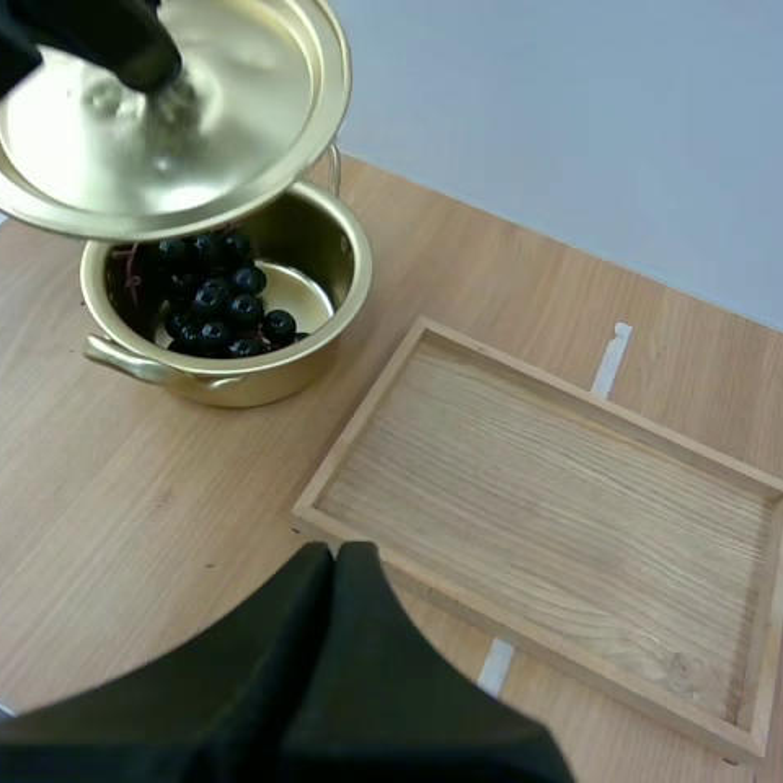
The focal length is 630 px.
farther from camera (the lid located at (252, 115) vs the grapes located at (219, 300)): The grapes.
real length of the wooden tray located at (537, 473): 10.2 inches.
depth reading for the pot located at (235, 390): 14.3 inches.
